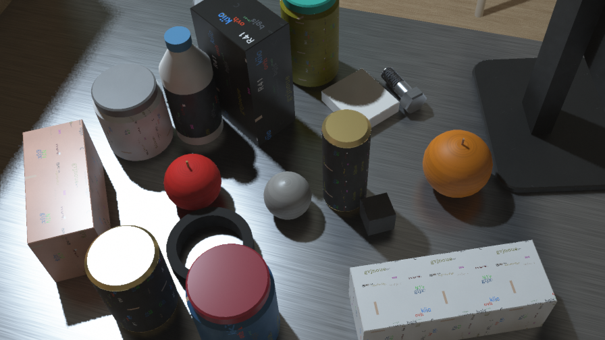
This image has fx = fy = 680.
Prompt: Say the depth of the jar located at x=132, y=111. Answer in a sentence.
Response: From the viewpoint of this photo, the jar located at x=132, y=111 is 31.4 in away.

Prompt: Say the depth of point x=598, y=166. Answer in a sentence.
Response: From the viewpoint of this photo, point x=598, y=166 is 32.7 in away.

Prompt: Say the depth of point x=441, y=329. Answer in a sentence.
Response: From the viewpoint of this photo, point x=441, y=329 is 27.1 in away.

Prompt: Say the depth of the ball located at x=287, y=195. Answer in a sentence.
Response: From the viewpoint of this photo, the ball located at x=287, y=195 is 30.4 in away.

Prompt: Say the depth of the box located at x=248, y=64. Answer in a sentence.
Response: From the viewpoint of this photo, the box located at x=248, y=64 is 29.9 in away.

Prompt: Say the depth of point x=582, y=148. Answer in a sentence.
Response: From the viewpoint of this photo, point x=582, y=148 is 33.4 in away.

